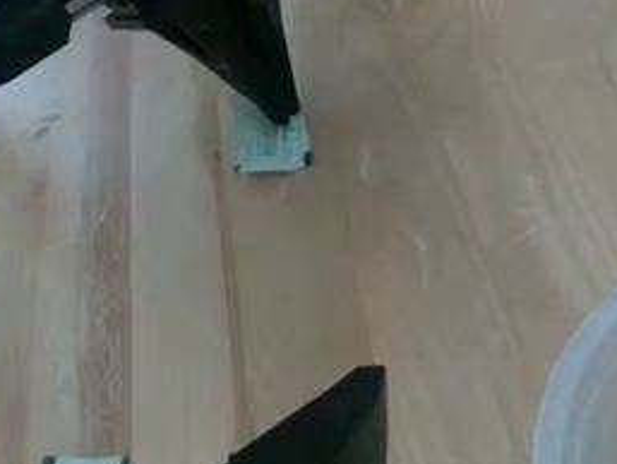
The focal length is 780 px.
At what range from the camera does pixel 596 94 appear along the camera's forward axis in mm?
282

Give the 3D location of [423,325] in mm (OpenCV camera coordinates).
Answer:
(39, 32, 258)

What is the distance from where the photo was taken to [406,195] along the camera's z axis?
0.29 m

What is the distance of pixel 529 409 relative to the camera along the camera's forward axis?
224 mm

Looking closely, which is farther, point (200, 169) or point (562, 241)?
point (200, 169)

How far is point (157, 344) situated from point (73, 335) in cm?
4.4

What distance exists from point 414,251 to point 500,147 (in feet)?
0.17

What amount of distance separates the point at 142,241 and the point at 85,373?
2.41 inches

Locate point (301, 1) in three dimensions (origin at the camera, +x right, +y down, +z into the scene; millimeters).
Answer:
(-2, -116, 402)

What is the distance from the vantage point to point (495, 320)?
0.25 metres

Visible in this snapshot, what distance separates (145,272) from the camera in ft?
1.10

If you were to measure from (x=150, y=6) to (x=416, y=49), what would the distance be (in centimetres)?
11.3

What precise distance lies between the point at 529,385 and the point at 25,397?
0.658 feet

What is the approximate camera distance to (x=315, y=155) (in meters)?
0.33

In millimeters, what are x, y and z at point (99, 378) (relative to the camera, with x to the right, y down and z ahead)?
(-78, 56, 310)

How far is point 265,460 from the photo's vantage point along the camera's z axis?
7.6 centimetres

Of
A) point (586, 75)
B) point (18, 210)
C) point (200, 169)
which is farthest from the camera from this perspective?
point (18, 210)

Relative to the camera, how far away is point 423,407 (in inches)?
9.50

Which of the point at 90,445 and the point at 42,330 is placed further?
the point at 42,330

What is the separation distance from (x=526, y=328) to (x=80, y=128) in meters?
0.27

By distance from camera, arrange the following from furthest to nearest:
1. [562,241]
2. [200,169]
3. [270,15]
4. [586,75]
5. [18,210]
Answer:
[18,210], [200,169], [270,15], [586,75], [562,241]

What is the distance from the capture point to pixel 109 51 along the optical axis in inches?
17.80

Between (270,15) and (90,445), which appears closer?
(90,445)
